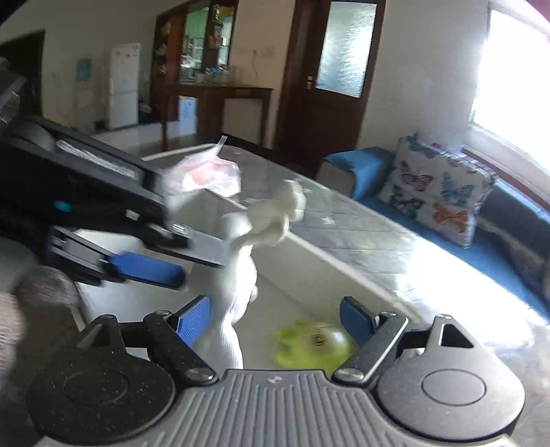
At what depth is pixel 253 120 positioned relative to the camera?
245.9cm

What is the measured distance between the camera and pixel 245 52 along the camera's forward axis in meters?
2.185

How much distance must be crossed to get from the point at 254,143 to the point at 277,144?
0.304 meters

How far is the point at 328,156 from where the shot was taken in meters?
1.210

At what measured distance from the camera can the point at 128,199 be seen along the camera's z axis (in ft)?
0.327

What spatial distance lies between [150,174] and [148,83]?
4.937 metres

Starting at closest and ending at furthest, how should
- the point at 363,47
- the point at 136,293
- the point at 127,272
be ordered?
the point at 127,272 < the point at 136,293 < the point at 363,47

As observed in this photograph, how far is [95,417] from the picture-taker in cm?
3.3

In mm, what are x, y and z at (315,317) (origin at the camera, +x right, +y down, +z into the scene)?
(42, 82, 248)

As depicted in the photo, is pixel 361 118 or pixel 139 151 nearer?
pixel 361 118

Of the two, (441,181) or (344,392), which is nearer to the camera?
(344,392)

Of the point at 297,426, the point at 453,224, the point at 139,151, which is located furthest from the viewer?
the point at 139,151

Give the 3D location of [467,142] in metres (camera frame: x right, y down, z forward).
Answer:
(1.679, -0.814, 1.626)

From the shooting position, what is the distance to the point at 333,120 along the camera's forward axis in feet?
6.906

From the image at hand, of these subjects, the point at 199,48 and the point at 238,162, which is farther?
the point at 199,48

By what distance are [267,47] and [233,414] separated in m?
2.747

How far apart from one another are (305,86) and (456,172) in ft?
5.568

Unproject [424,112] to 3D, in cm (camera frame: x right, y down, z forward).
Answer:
(106.4, -87.3, 141.6)

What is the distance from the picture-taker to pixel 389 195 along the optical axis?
1341mm

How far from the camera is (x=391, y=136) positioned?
1.645 m

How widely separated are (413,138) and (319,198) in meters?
1.319

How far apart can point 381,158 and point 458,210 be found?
547 mm

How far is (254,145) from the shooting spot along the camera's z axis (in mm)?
2590
